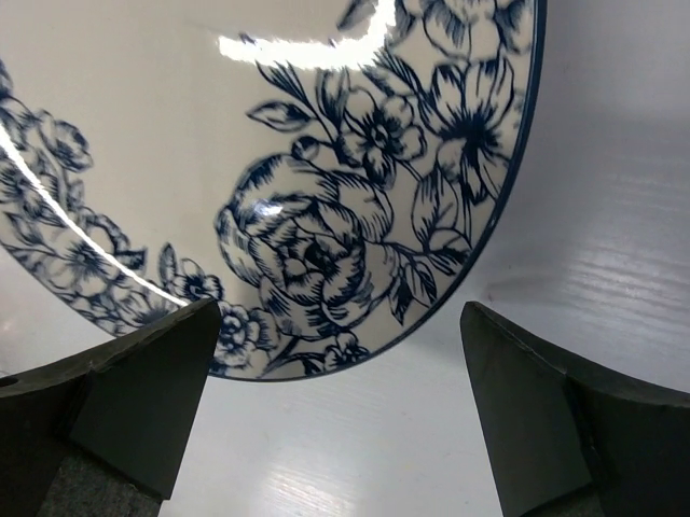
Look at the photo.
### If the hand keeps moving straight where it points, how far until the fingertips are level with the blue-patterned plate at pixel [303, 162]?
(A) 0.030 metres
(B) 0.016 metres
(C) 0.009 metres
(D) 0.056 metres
(A) 0.030 metres

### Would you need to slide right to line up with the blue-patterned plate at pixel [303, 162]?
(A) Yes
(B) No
(B) No

